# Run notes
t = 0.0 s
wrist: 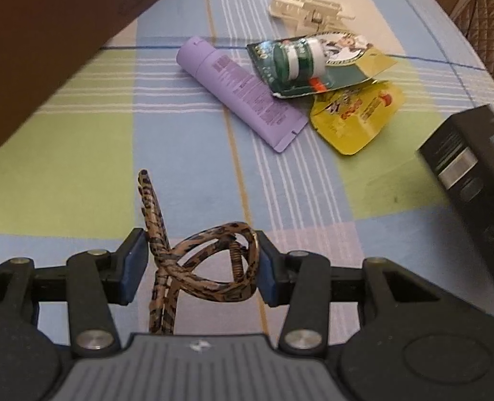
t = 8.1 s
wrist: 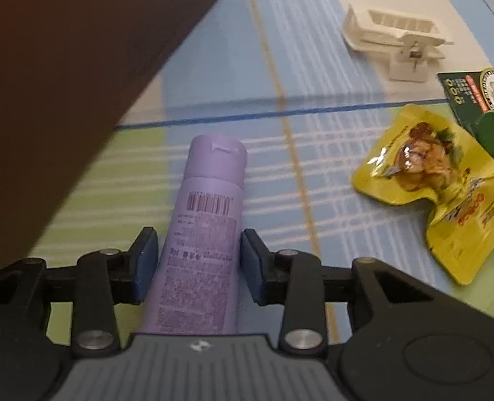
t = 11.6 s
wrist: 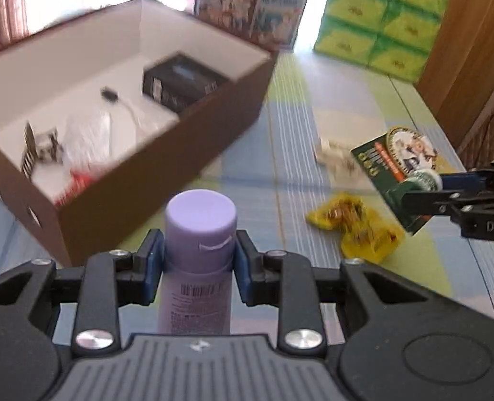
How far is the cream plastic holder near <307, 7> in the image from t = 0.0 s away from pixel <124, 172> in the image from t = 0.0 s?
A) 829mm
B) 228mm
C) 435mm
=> B) 228mm
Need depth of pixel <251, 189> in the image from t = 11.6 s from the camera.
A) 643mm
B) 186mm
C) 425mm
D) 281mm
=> C) 425mm
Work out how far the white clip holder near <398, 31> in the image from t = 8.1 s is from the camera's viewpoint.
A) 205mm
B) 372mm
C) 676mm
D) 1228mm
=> A) 205mm
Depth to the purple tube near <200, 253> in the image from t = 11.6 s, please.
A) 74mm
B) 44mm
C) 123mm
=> C) 123mm
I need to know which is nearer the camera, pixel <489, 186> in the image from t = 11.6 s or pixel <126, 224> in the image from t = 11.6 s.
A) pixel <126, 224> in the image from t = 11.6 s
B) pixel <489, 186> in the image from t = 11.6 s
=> B) pixel <489, 186> in the image from t = 11.6 s
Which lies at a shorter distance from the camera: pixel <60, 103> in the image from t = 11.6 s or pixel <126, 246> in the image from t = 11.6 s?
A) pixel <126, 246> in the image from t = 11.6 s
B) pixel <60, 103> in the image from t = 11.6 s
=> A) pixel <126, 246> in the image from t = 11.6 s
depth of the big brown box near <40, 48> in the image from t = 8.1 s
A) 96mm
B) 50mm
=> A) 96mm
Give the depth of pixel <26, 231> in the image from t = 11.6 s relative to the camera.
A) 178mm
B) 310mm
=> B) 310mm
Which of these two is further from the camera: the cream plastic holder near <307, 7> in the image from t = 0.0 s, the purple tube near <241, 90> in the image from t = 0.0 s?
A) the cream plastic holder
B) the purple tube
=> A) the cream plastic holder
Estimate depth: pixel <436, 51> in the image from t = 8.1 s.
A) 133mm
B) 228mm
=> B) 228mm
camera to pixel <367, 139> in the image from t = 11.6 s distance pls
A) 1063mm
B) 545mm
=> B) 545mm
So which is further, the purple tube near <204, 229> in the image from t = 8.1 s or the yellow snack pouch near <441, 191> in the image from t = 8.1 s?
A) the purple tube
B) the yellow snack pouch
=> B) the yellow snack pouch
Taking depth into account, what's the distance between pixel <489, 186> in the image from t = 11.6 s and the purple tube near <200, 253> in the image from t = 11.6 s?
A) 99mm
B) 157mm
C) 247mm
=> C) 247mm
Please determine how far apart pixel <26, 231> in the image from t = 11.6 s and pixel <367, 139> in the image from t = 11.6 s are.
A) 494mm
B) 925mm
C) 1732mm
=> A) 494mm
